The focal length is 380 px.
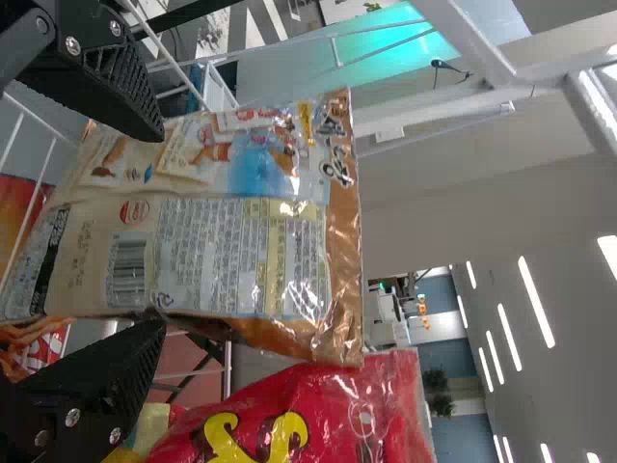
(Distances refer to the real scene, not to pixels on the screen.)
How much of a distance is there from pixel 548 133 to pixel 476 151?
0.25 metres

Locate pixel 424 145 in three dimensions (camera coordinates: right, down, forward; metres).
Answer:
(0.440, -0.332, 1.494)

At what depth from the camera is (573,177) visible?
139.0 cm

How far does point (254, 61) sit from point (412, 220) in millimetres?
1225

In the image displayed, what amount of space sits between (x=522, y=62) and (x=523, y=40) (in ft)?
0.36

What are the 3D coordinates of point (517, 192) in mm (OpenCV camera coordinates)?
(795, -144, 1470)

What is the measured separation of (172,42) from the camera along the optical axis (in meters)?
2.33

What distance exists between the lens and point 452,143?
57.68 inches

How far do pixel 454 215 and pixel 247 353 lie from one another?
3.617 ft

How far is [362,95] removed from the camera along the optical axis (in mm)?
1731

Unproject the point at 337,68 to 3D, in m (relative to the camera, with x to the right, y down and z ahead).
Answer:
(0.118, -0.761, 1.785)

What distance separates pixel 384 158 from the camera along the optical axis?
1.53 m

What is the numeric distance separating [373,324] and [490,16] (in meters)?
5.89

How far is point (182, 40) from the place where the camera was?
2.48 metres

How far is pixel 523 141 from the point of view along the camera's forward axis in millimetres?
1385

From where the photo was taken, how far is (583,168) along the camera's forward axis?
1353 millimetres

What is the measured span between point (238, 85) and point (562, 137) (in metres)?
1.53

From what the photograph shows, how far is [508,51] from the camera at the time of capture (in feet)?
5.32
